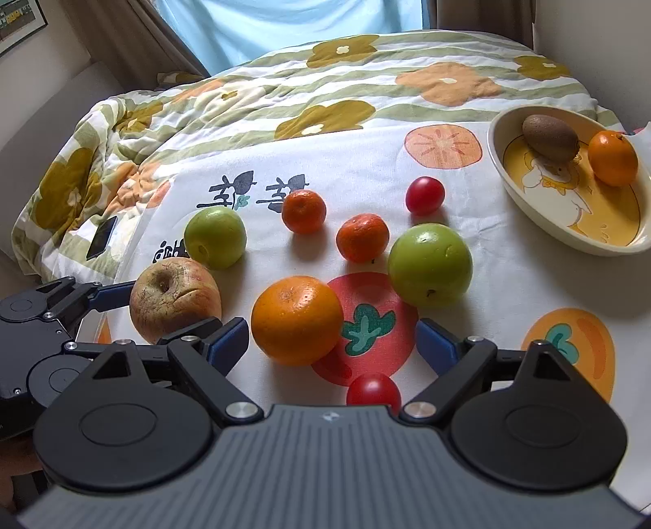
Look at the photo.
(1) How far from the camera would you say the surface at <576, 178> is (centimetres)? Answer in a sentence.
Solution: Seen from the camera, the surface at <576, 178> lies at a depth of 21.8 cm.
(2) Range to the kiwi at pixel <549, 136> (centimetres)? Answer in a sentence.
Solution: The kiwi at pixel <549, 136> is at a depth of 22.0 cm.
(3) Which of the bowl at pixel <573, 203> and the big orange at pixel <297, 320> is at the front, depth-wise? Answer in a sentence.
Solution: Weighing the bowl at pixel <573, 203> against the big orange at pixel <297, 320> for camera distance, the nearer is the big orange.
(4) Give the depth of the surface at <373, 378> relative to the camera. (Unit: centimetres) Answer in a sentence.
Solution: The camera sees the surface at <373, 378> at a depth of 15.9 cm.
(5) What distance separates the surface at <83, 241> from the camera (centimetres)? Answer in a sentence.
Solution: The image puts the surface at <83, 241> at a depth of 64.2 cm.
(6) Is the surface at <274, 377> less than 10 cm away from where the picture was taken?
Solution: No.
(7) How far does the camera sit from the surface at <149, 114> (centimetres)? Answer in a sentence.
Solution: The camera sees the surface at <149, 114> at a depth of 96.8 cm.
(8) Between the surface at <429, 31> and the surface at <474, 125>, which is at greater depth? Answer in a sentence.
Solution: Of the surface at <429, 31> and the surface at <474, 125>, the camera is farther from the surface at <429, 31>.
